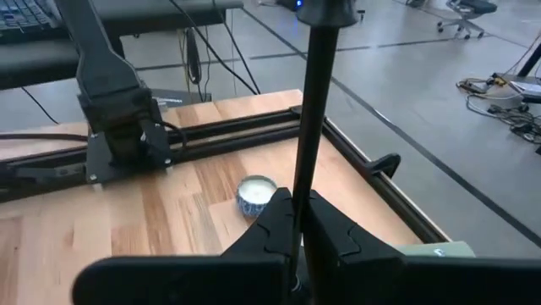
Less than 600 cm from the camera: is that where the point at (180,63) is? yes
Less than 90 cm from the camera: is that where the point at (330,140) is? yes
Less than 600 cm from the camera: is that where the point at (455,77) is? yes
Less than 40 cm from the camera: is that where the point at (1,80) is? no
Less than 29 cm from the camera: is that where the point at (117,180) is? no
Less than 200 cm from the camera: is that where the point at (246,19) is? no
